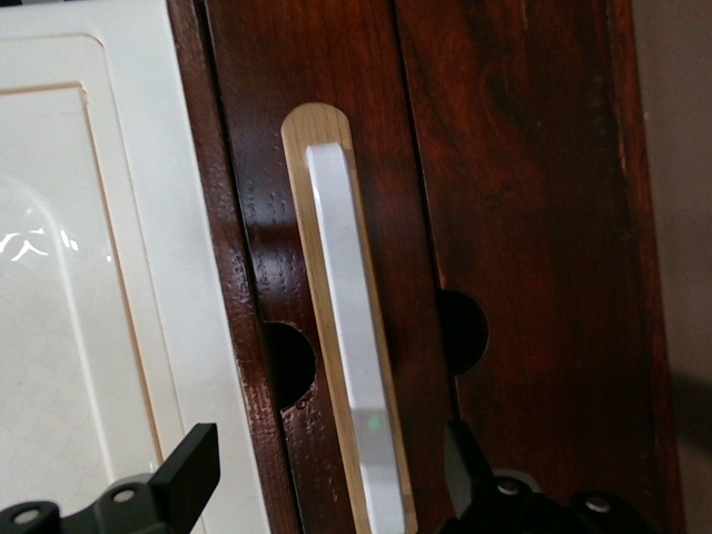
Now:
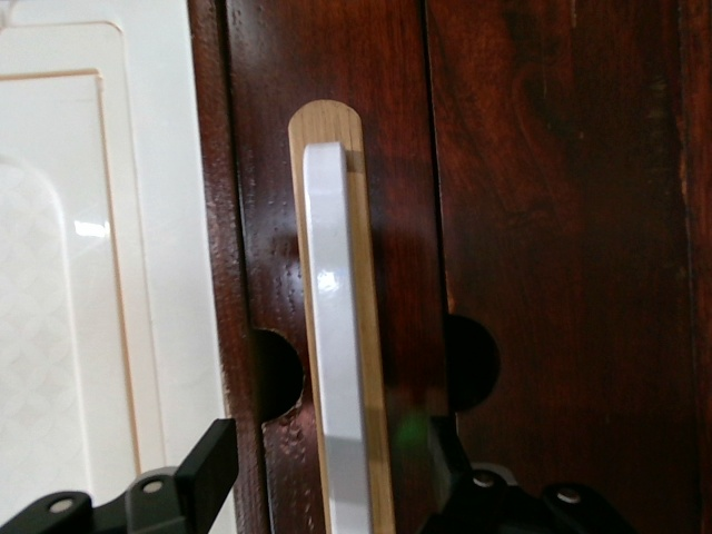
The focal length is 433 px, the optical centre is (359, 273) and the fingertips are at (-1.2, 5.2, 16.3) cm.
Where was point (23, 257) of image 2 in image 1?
[18, 276]
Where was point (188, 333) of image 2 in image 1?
[201, 334]
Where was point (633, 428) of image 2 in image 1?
[599, 369]
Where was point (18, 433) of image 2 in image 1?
[32, 453]
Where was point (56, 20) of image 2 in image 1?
[30, 33]
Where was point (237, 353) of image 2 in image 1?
[251, 347]
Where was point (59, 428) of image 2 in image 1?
[76, 442]
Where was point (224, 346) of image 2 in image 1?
[237, 342]
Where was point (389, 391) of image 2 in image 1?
[395, 364]
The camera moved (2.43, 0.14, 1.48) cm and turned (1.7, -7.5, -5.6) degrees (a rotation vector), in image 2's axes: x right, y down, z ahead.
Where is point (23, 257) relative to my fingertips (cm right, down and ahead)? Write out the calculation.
Match in image 1: (18, 276)
Lens distortion: small
Corrected for the turn = (18, 276) rotated by (-1.7, 7.5, 5.6) degrees = (102, 260)
Disparity in x = 102 - 23 = 79 px
Pixels from centre = 102 - 359 = -257 px
Depth = (focal length * move right - pixels from centre * move ahead) / disparity = (433 * 2.43 - (-257) * 1.48) / 79 = (1052.19 - (-380.36)) / 79 = 1432.55 / 79 = 18.1 cm
Right of the camera: about -14.2 cm
Down from the camera: about -0.7 cm
From the fingertips = (right, down, depth) - fingertips = (-14.2, -0.7, 18.1) - (-1.2, 5.2, 16.3) = (-13.0, -5.9, 1.8) cm
Would the fingertips close on that exact spot? no
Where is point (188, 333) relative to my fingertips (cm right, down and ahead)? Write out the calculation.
Match in image 1: (201, 334)
Lens distortion: small
Corrected for the turn = (201, 334) rotated by (-1.7, 7.5, 5.6) degrees = (257, 332)
Disparity in x = 257 - 188 = 69 px
Pixels from centre = 257 - 359 = -102 px
Depth = (focal length * move right - pixels from centre * move ahead) / disparity = (433 * 2.43 - (-102) * 1.48) / 69 = (1052.19 - (-150.96)) / 69 = 1203.15 / 69 = 17.4 cm
Right of the camera = (x - centre x) * depth / focal length = (188 - 359) * 17.4 / 433 = -6.9 cm
Down from the camera = (y - centre y) * depth / focal length = (333 - 273) * 17.4 / 433 = 2.4 cm
From the fingertips = (right, down, depth) - fingertips = (-6.9, 2.4, 17.4) - (-1.2, 5.2, 16.3) = (-5.7, -2.8, 1.1) cm
Would the fingertips close on that exact spot? no
